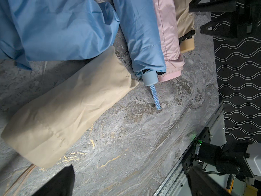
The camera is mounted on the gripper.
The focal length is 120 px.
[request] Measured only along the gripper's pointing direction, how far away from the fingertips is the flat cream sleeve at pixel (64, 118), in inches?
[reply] 2.3 inches
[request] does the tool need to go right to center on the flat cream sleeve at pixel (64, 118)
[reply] no
